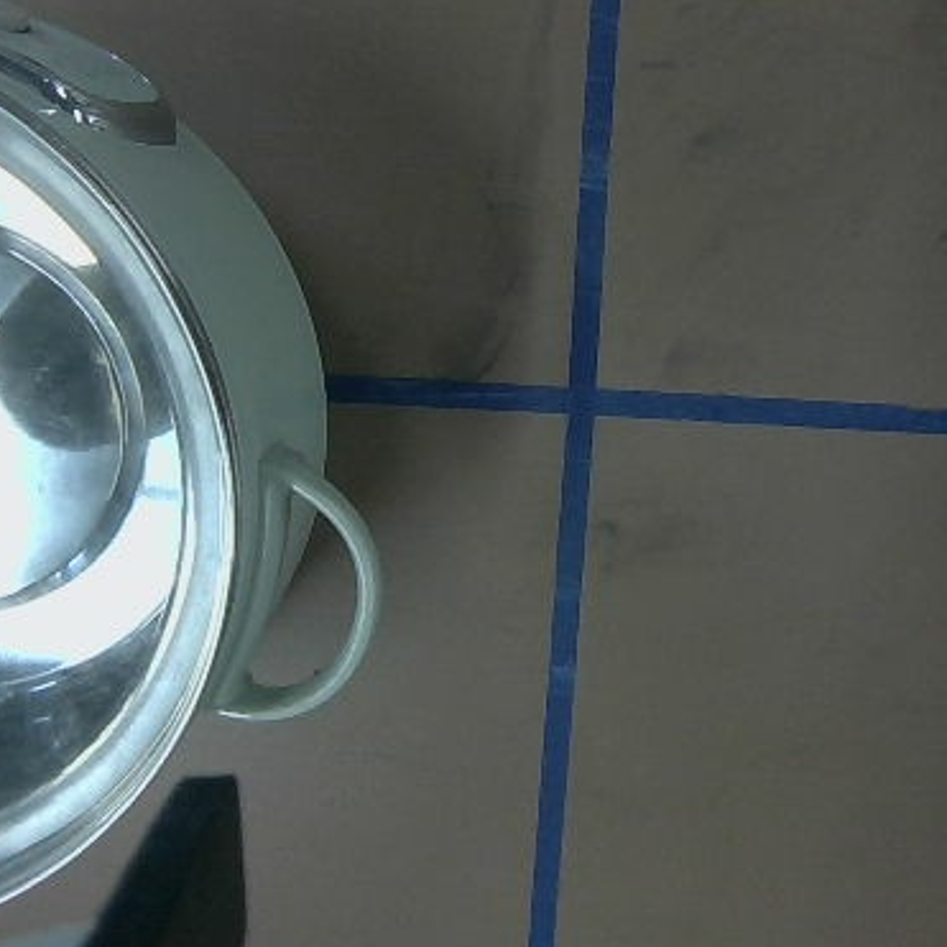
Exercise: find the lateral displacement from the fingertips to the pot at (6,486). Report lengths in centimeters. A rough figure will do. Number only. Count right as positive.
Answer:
-17
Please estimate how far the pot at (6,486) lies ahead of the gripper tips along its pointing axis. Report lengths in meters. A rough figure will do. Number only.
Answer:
0.21
